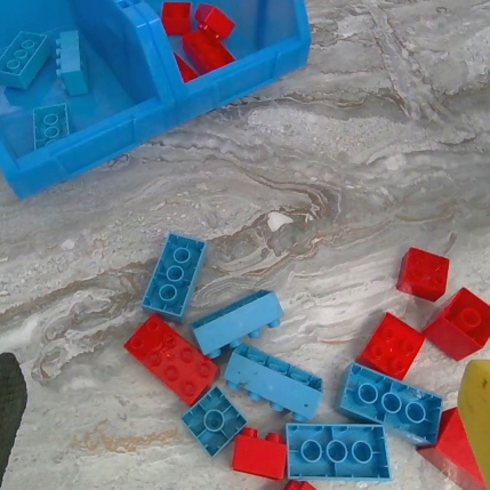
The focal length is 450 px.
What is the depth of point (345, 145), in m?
0.437
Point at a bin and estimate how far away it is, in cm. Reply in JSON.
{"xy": [139, 45], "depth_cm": 36.1}
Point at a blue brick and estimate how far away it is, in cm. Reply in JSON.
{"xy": [273, 380], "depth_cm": 29.0}
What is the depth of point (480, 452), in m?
0.086
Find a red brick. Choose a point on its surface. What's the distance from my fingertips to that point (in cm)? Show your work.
Where the fingertips would meet: at (236, 385), depth: about 9.3 cm
Red brick: at (169, 356), depth: about 31.1 cm
Ahead = object depth - fingertip depth = 31.1 - 9.3 = 21.8 cm
Right of the fingertips: about -4.4 cm
Down from the fingertips: about 6.2 cm
Total distance = sqrt(ahead^2 + right^2 + down^2) = sqrt(21.8^2 + (-4.4)^2 + 6.2^2) = 23.1 cm
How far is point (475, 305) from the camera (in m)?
0.313
